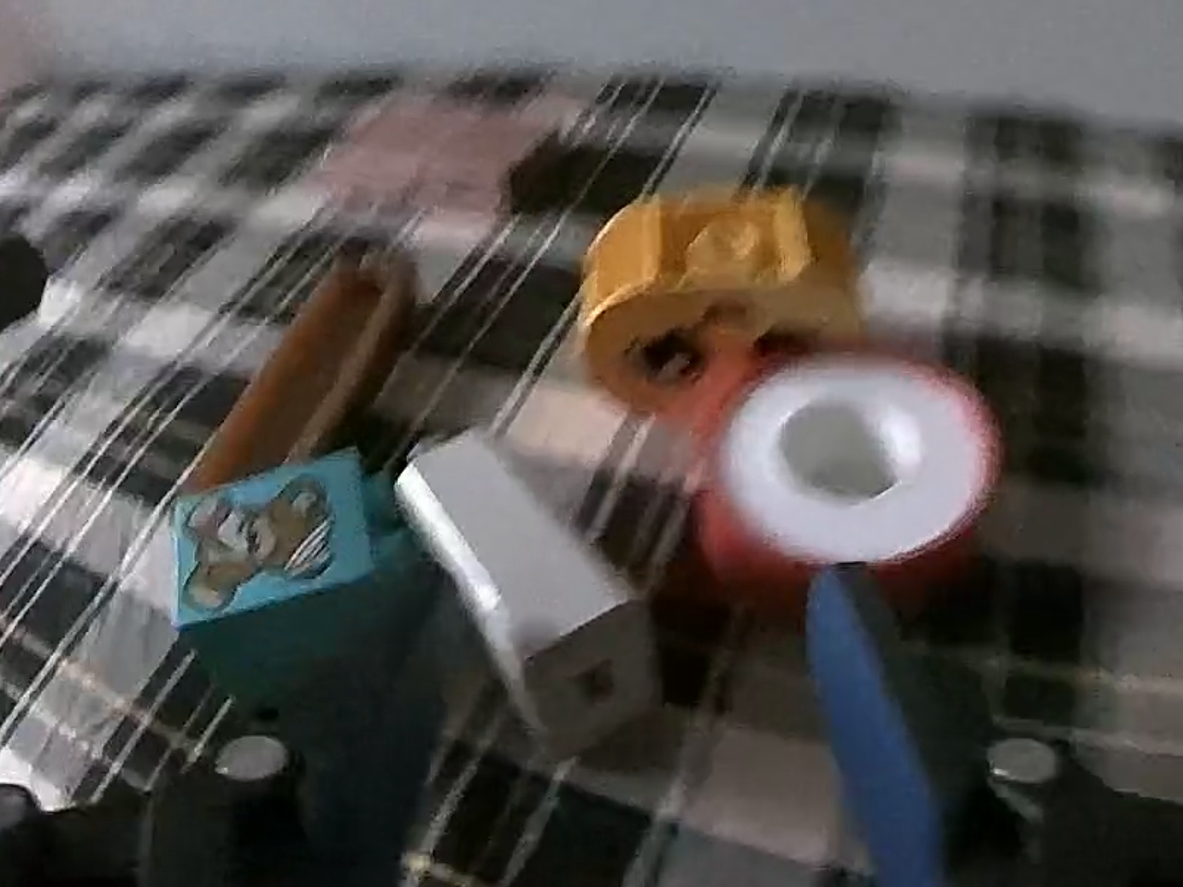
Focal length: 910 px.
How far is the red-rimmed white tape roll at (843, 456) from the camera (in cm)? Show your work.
Real size ~ 5.4 cm
Edges: (703, 481), (996, 481)
Size in the image = 996 - 703 = 293 px
Depth = focal length * real size / size in the image = 910 * 5.4 / 293 = 16.8 cm
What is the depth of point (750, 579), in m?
0.161
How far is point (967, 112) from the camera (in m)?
0.309
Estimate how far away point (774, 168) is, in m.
0.289
